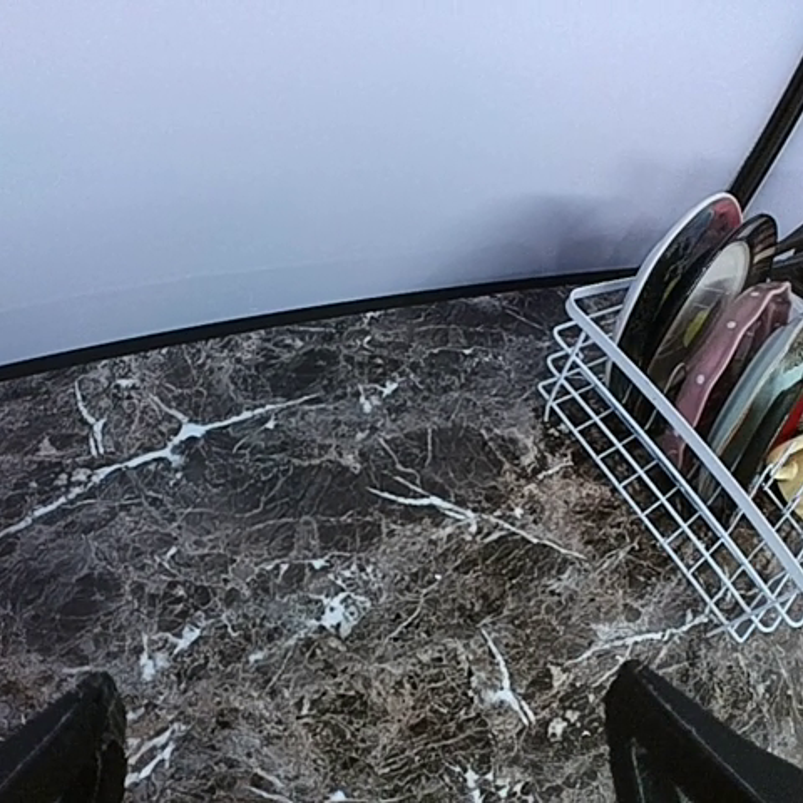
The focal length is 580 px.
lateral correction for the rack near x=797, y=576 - right
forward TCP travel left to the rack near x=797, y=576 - 14.9 cm
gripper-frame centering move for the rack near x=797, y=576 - 27.9 cm to the right, 12.6 cm down
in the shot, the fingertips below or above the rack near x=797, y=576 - below
